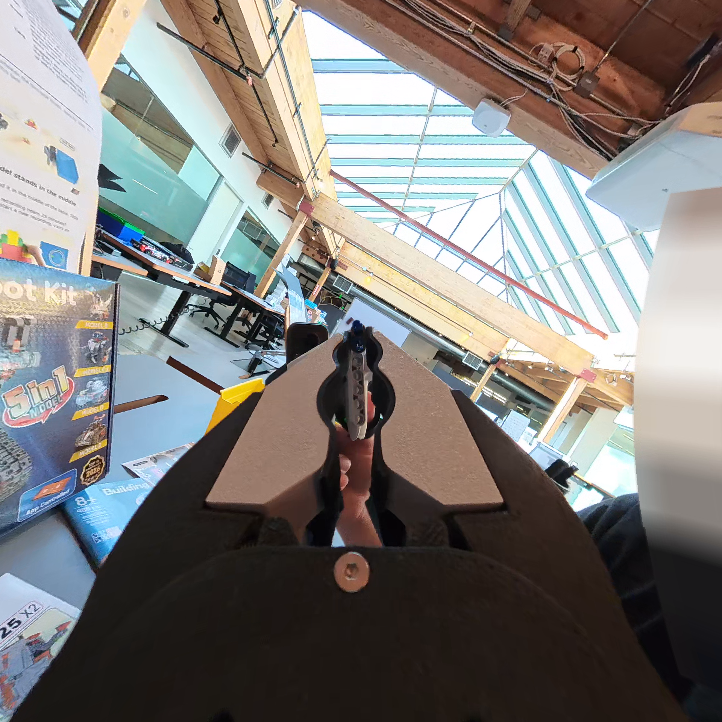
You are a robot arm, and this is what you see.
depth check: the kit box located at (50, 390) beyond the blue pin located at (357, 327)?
yes
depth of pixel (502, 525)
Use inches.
Estimated at 2.4 in.
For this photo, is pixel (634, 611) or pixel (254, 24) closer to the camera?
Pixel (634, 611), it seems.
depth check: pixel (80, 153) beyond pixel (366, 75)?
no
